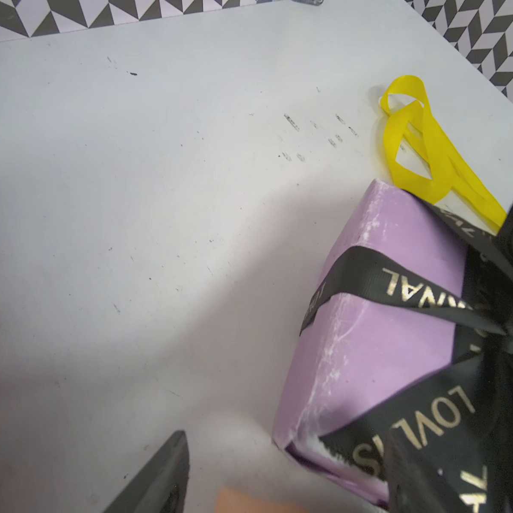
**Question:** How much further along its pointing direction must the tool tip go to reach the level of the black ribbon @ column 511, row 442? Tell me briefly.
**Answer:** Looks like 0.007 meters.

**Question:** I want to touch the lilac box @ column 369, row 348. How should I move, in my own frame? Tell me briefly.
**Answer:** 0.041 meters right, 0.009 meters up and 0.028 meters forward in the gripper frame.

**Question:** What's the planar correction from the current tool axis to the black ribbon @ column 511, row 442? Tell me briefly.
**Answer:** Shift it 0.092 meters right and 0.015 meters down.

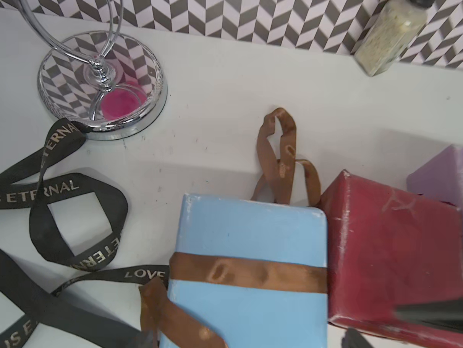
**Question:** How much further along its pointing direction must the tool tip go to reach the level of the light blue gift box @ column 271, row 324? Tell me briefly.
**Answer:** Looks like 0.077 meters.

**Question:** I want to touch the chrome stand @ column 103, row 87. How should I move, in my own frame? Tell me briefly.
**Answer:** 0.162 meters left, 0.043 meters up and 0.289 meters forward in the gripper frame.

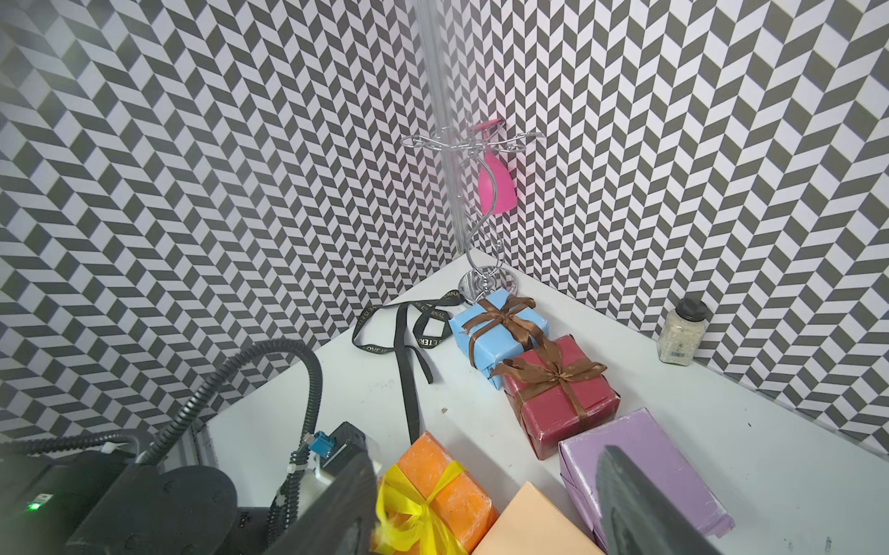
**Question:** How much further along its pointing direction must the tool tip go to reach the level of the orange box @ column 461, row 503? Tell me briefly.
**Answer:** Looks like 0.162 meters.

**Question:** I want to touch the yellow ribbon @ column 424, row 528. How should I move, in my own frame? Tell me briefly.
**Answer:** 0.050 meters left, 0.299 meters down and 0.139 meters forward in the gripper frame.

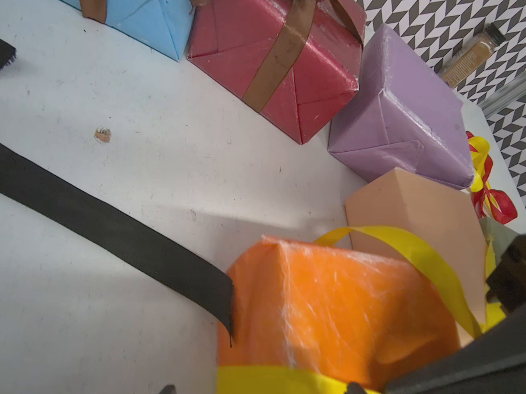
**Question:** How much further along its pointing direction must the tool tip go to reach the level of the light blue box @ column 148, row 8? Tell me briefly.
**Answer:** Looks like 0.188 meters.

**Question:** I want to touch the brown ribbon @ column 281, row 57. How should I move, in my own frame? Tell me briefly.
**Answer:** 0.033 meters right, 0.110 meters up and 0.190 meters forward in the gripper frame.

